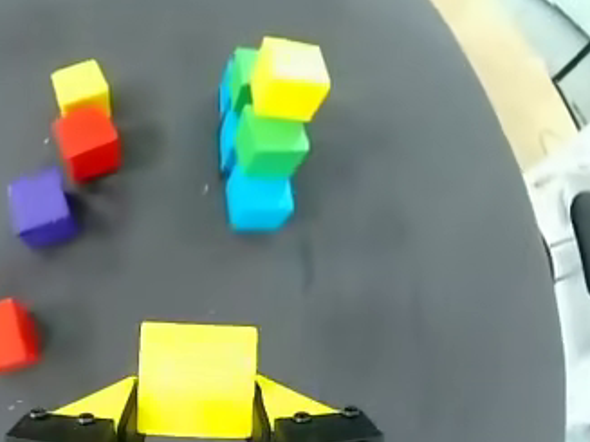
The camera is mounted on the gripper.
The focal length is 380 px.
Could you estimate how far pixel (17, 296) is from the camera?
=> It's 16.3 centimetres away.
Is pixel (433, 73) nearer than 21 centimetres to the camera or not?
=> No.
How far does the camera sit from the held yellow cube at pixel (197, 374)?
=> Looks like 8.9 centimetres.
